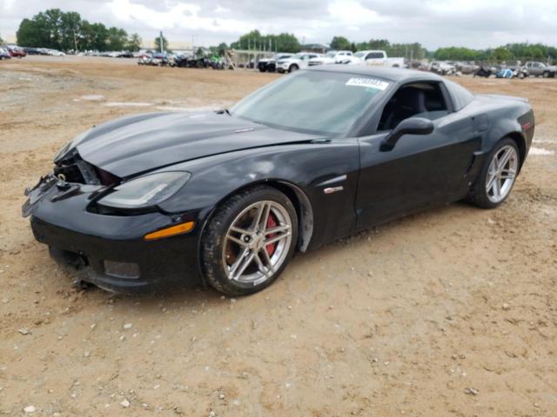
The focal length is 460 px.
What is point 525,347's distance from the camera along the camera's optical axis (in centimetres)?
250

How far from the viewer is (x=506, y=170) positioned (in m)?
4.50

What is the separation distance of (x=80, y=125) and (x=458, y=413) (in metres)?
7.74

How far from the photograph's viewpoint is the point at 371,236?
373 centimetres

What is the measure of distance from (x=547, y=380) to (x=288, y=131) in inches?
82.3

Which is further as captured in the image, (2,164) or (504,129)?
(2,164)

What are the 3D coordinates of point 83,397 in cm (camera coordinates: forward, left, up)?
(204, 85, -83)

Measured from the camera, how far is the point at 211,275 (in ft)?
8.49

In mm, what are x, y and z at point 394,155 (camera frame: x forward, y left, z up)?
(3299, -825, 380)

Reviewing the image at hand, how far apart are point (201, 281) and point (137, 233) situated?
1.59 feet

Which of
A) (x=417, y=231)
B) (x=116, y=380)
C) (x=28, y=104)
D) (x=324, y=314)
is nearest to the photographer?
(x=116, y=380)

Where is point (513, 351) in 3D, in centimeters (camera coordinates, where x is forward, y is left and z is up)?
(247, -125, -76)

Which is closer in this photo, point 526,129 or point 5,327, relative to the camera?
point 5,327

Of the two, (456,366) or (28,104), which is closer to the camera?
(456,366)

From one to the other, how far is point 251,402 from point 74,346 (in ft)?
3.22

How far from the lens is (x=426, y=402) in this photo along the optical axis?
210 cm

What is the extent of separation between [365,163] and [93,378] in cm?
206

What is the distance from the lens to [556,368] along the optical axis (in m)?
2.36

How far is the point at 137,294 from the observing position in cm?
246

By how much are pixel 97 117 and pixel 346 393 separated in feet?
27.4

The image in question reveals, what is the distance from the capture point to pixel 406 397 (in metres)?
2.13

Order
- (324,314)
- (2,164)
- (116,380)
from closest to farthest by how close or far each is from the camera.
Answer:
(116,380)
(324,314)
(2,164)

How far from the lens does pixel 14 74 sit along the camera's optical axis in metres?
18.3
